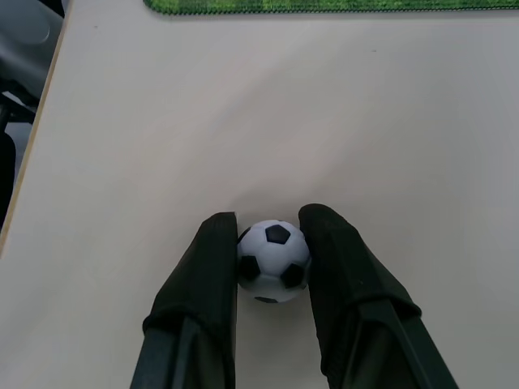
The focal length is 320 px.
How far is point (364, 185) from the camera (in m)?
0.106
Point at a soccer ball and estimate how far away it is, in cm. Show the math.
Location: (272, 259)
Edge pixels: (274, 220), (274, 302)
Size in the image = 302 - 220 = 82 px
Actual size ≈ 2.1 cm
Depth = focal length * actual size / size in the image = 320 * 2.1 / 82 = 8.2 cm
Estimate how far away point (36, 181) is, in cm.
10.7
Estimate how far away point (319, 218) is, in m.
0.085
